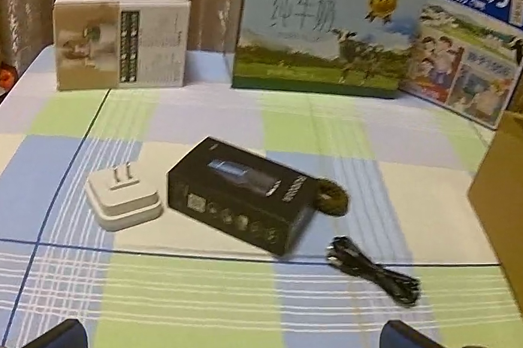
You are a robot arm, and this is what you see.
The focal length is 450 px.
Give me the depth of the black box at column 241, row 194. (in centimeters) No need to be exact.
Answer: 40
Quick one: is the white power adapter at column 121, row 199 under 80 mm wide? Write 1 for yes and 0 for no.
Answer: 1
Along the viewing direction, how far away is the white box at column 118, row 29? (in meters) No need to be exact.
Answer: 0.54
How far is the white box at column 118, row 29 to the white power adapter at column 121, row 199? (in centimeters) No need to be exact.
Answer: 27
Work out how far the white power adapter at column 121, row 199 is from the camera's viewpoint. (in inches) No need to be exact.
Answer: 16
